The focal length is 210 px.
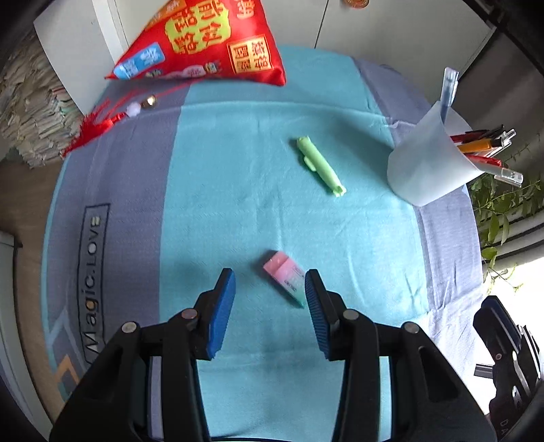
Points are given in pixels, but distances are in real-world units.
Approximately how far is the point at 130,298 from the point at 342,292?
0.18 meters

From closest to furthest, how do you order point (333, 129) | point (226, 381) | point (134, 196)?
point (226, 381)
point (134, 196)
point (333, 129)

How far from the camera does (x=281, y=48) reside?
0.25 m

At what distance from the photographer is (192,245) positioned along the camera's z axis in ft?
0.51

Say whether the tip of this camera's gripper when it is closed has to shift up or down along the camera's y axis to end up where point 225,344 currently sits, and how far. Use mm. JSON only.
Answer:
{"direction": "down", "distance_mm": 58}

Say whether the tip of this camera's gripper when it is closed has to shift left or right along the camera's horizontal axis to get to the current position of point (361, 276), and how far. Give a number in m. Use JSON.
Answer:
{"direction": "right", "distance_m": 0.076}

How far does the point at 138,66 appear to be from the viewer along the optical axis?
13.5 centimetres

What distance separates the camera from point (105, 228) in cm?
14.8

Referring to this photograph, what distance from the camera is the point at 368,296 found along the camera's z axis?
157mm

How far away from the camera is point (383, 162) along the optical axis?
0.20m

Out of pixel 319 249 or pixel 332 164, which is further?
pixel 332 164

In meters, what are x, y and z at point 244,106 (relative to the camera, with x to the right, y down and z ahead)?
(-0.031, -0.125, 0.200)

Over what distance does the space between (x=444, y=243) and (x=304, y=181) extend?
0.595 feet

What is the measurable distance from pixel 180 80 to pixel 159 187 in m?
0.16

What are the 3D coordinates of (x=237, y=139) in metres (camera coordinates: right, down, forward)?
(-0.034, -0.079, 0.188)

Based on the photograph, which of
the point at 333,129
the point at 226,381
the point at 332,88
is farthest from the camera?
the point at 332,88

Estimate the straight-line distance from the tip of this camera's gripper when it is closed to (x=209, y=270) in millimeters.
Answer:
53

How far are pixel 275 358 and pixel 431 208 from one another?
0.23 meters

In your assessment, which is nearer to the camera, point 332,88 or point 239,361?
point 239,361

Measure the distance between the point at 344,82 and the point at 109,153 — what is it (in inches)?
12.50

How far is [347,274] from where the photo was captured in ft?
0.53

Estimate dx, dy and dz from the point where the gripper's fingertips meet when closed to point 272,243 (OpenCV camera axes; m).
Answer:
(-0.001, -0.018, 0.033)

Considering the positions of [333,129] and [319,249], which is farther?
[333,129]

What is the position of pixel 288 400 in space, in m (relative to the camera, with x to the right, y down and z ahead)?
(0.012, 0.147, 0.125)

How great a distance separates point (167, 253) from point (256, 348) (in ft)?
0.34

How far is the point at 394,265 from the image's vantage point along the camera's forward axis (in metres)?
0.17

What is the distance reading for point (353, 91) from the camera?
233 mm
